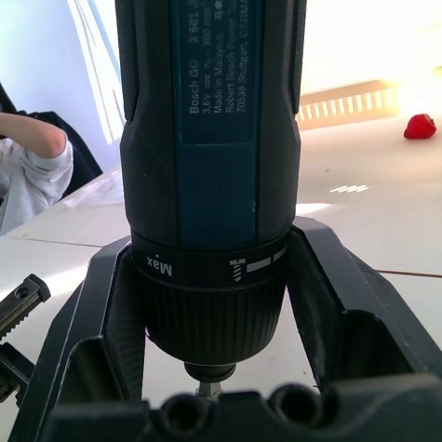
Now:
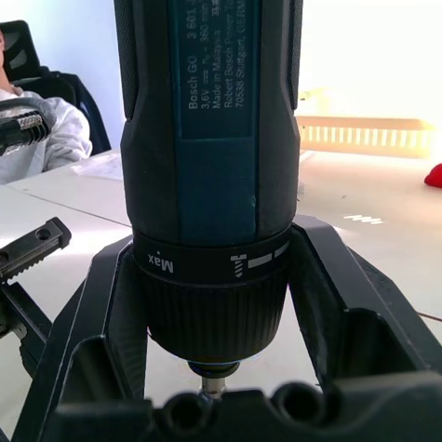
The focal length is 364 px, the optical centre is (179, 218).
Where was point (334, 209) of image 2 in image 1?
[320, 185]
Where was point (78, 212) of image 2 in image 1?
[74, 246]
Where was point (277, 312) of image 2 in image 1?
on the gripper
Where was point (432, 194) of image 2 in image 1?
[413, 147]
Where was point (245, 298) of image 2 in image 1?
on the gripper
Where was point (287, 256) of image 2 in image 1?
on the gripper
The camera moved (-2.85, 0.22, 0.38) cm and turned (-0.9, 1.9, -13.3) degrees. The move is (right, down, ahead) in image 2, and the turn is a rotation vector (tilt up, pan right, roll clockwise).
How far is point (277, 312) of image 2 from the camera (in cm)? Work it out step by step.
Match in image 1: it moves with the camera, so can't triangulate
Depth ≈ 8.9 cm
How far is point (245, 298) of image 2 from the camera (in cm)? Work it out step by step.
Match in image 1: it moves with the camera, so can't triangulate
Depth ≈ 7.7 cm
